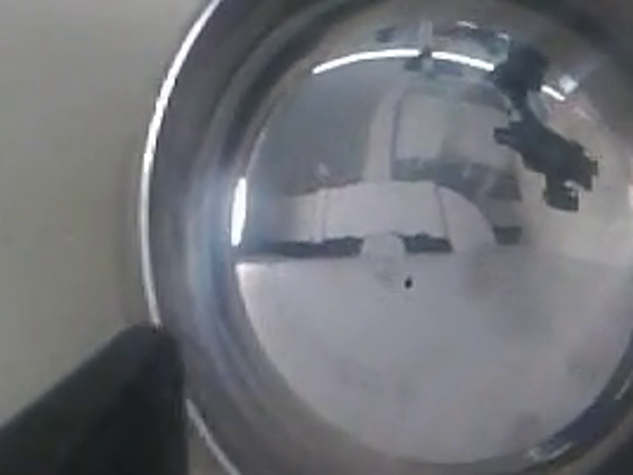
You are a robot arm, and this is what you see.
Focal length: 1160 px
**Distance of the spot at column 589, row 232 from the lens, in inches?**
The spot at column 589, row 232 sits about 9.6 inches away.

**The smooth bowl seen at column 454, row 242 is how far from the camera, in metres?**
0.240 metres, roughly.

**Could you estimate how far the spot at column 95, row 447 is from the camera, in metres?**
It's roughly 0.091 metres from the lens.

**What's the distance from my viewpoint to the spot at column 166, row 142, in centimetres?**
I'd say 20.5 centimetres.

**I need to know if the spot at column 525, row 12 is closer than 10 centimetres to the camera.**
No.

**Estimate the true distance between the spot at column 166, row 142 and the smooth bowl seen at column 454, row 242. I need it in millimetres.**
I'd say 67 millimetres.

